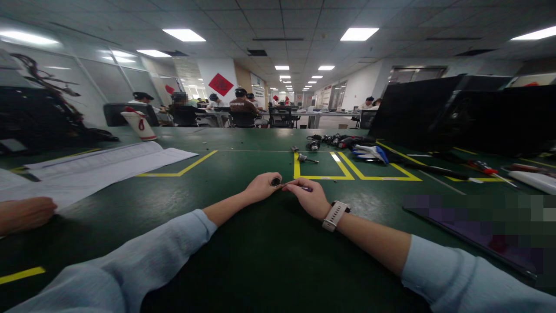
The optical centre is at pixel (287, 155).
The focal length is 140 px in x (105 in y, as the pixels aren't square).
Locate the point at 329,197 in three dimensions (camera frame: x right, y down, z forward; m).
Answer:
(0.108, 0.145, 0.351)

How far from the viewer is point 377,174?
46.4cm

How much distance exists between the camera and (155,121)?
2.161m

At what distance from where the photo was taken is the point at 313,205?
250mm

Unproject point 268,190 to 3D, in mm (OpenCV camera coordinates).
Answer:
(-48, 111, 328)

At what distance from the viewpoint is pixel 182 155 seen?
61.0 centimetres

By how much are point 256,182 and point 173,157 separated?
50.0cm

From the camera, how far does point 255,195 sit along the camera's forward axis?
0.305 meters

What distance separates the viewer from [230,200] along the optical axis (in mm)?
277

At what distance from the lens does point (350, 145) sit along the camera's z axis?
2.412 feet

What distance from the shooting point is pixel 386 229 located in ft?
0.676

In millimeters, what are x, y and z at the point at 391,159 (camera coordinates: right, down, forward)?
(452, 23, 587)

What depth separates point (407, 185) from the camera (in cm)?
40.9
